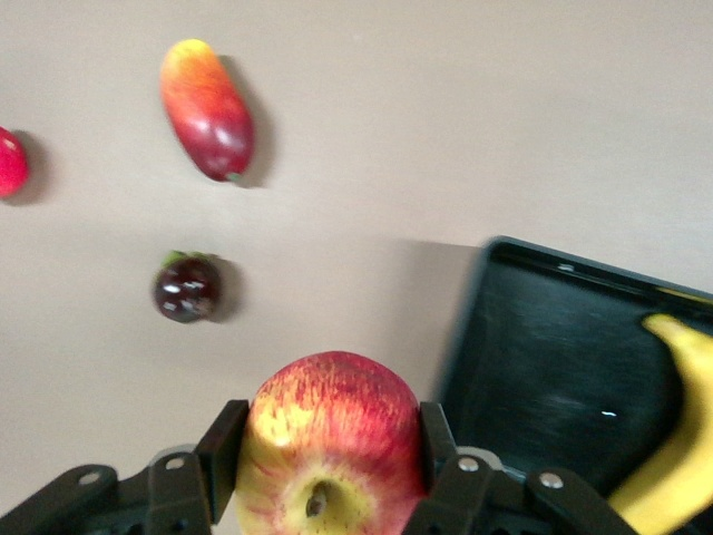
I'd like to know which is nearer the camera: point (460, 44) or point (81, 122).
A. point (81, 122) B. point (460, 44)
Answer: B.
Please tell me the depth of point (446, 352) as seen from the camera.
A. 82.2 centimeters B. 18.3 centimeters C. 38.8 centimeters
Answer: C.
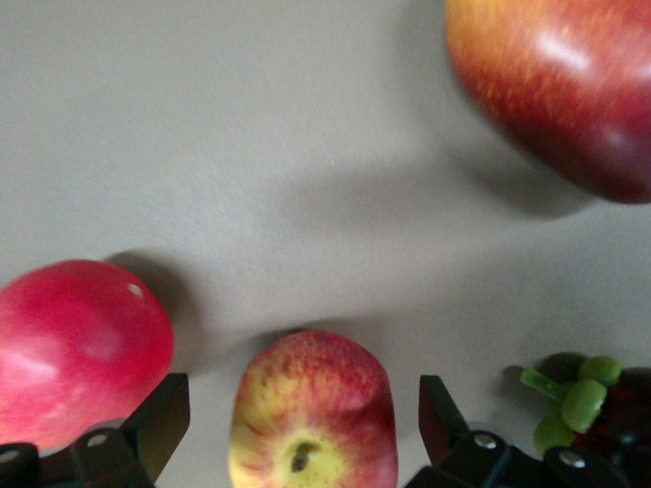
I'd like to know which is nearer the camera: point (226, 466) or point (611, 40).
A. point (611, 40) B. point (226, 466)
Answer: A.
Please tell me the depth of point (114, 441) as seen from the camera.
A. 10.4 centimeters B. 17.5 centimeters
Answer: A.
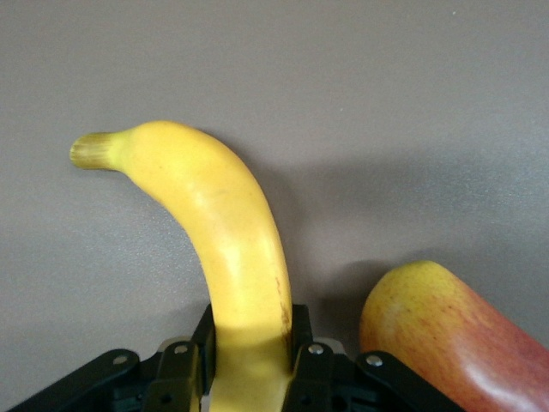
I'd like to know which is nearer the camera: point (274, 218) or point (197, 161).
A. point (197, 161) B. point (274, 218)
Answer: A.
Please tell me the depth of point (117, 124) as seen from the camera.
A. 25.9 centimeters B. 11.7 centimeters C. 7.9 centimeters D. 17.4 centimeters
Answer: D.
